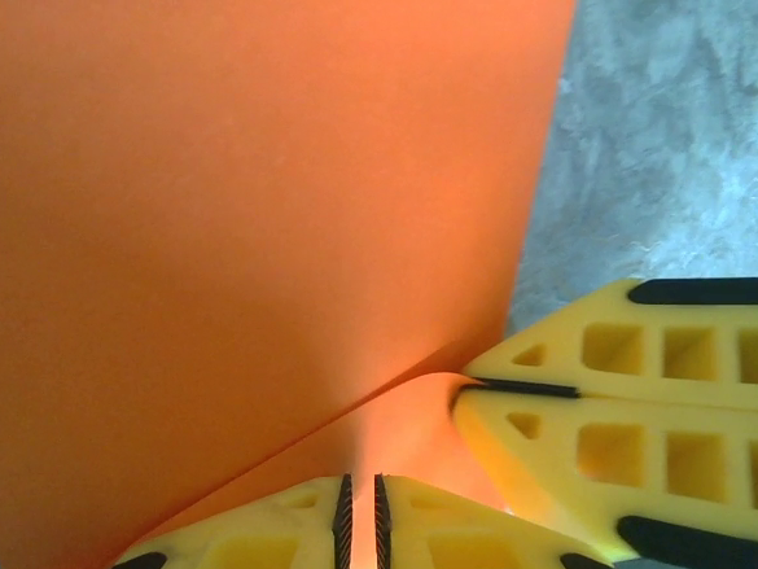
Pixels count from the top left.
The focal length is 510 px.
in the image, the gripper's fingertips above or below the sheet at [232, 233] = below
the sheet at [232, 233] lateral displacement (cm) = left: 1.6
